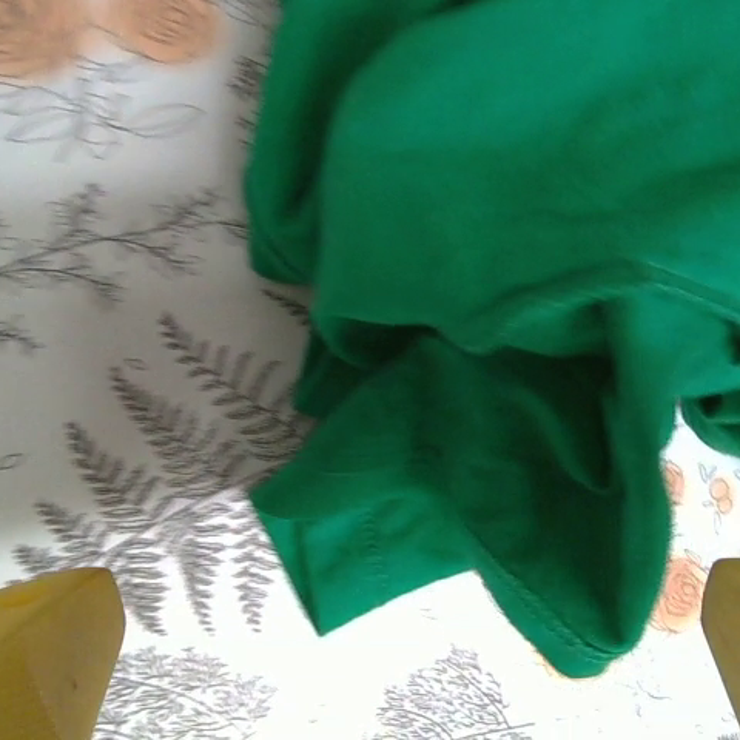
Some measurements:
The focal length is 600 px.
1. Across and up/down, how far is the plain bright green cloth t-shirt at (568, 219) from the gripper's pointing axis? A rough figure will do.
right by 0.03 m / up by 0.05 m
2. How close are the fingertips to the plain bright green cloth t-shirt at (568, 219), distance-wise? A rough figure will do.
about 0.06 m
